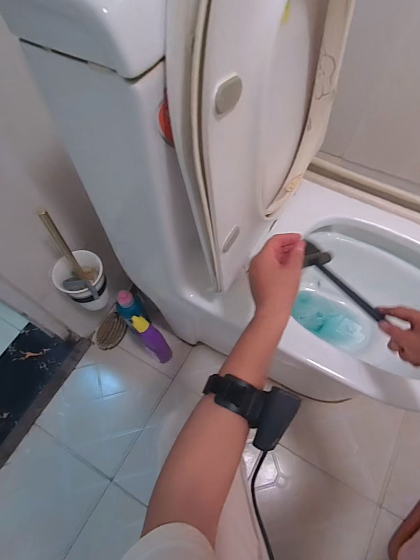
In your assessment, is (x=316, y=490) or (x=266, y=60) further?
(x=316, y=490)

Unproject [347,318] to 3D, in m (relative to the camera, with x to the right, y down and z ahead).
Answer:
(0.316, 0.093, 0.719)

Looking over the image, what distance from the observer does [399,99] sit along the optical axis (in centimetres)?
71.6

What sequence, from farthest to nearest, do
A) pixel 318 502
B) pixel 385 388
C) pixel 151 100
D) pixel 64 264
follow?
pixel 318 502 → pixel 64 264 → pixel 385 388 → pixel 151 100

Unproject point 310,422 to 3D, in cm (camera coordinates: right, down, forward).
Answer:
(26.3, 38.1, 79.2)

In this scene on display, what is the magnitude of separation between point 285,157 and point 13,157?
443 millimetres

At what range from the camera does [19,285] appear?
61.4 cm

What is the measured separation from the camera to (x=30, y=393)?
76.4 centimetres

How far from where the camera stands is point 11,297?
0.62m

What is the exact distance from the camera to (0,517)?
64.9cm

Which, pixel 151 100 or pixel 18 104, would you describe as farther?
pixel 18 104

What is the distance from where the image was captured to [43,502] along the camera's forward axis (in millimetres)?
677

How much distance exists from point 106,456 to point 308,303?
65.3 cm

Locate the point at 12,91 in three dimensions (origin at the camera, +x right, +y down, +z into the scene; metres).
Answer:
(-0.307, -0.288, 0.474)

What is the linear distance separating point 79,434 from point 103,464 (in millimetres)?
106

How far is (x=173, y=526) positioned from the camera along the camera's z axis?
25.2 cm

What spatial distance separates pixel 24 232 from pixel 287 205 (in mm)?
508

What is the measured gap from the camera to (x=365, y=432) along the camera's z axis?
784 millimetres

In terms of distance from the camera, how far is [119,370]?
2.823 ft

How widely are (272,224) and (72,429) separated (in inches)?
29.02

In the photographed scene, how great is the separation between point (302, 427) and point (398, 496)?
0.845 ft

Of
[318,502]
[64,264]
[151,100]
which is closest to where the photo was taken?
[151,100]

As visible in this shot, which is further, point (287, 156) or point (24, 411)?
point (24, 411)
